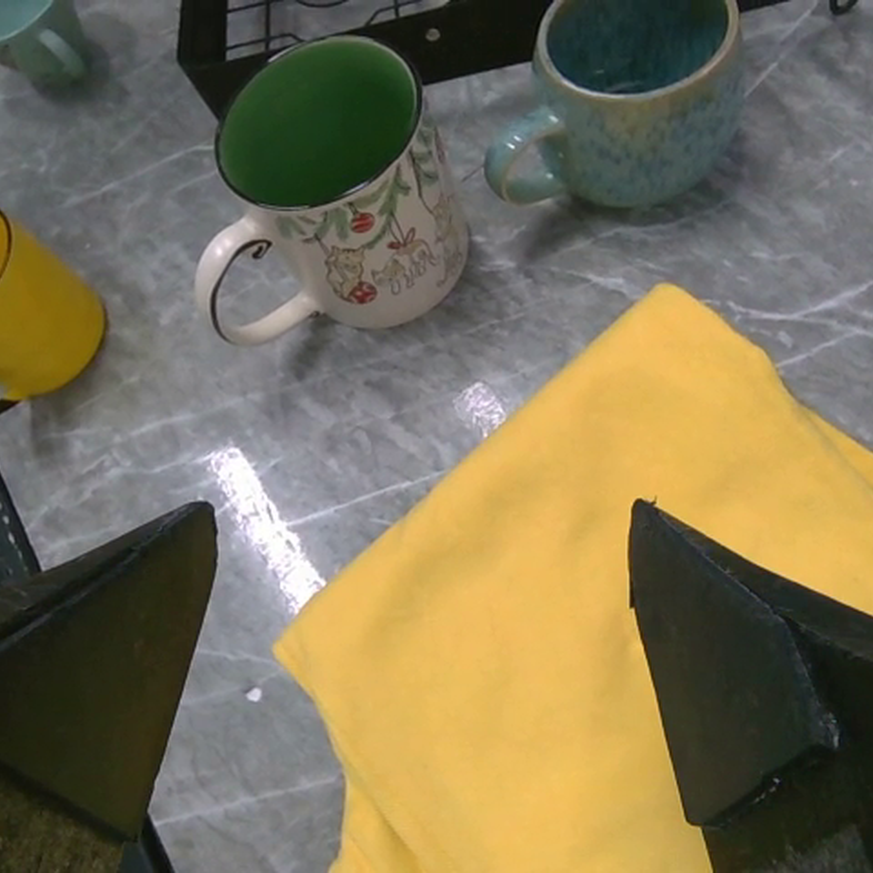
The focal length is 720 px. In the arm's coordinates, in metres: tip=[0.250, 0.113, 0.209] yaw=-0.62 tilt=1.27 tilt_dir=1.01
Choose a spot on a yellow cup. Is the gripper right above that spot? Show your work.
Yellow cup: pixel (22, 301)
Spot straight below the gripper: (522, 626)
Error right in the image ~ -0.258 m
Error up in the image ~ 0.172 m
Image right, in the arm's axes = (cos(yaw), sin(yaw)) = (cos(-0.62), sin(-0.62)) = (0.814, -0.581)
Image up, in the arm's axes = (-sin(yaw), cos(yaw)) = (0.581, 0.814)
Move = error right * image right + error up * image up = -0.258 * (0.814, -0.581) + 0.172 * (0.581, 0.814) = (-0.110, 0.290) m
Goal = tip + move = (0.250, 0.113) + (-0.110, 0.290) = (0.140, 0.403) m
Distance to move = sqrt((-0.110)**2 + 0.290**2) = 0.310 m
Lined up (within 0.02 m)? 0.310 >= 0.02, so no
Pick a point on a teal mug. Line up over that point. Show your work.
Teal mug: pixel (637, 77)
Spot straight below the gripper: (522, 626)
Error right in the image ~ 0.079 m
Error up in the image ~ 0.304 m
Image right, in the arm's axes = (cos(yaw), sin(yaw)) = (cos(-0.62), sin(-0.62)) = (0.814, -0.581)
Image up, in the arm's axes = (-sin(yaw), cos(yaw)) = (0.581, 0.814)
Move = error right * image right + error up * image up = 0.079 * (0.814, -0.581) + 0.304 * (0.581, 0.814) = (0.241, 0.202) m
Goal = tip + move = (0.250, 0.113) + (0.241, 0.202) = (0.491, 0.315) m
Distance to move = sqrt(0.241**2 + 0.202**2) = 0.314 m
Lined up already (within 0.02 m)? 0.314 >= 0.02, so no
